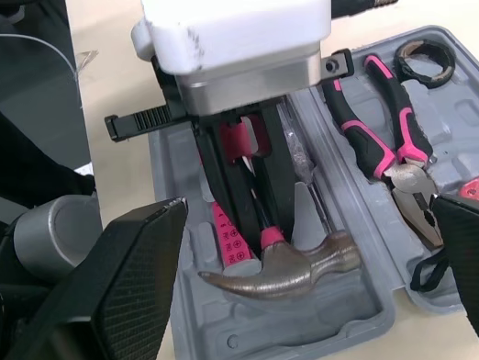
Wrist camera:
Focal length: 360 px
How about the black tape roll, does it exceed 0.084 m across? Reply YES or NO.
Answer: NO
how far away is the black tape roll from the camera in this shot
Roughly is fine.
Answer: 0.28 m
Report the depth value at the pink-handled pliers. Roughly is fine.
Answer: 0.23 m
